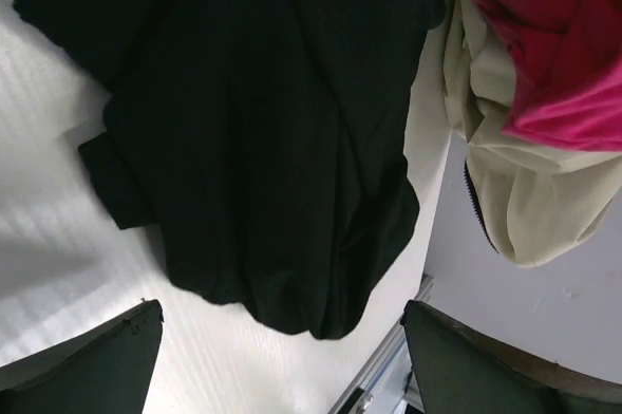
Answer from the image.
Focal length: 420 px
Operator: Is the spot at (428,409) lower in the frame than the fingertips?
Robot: yes
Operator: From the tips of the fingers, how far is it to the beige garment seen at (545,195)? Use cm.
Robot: 22.0 cm
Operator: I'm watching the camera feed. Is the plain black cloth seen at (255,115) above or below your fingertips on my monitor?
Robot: above
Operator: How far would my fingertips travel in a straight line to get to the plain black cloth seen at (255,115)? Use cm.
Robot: 6.6 cm
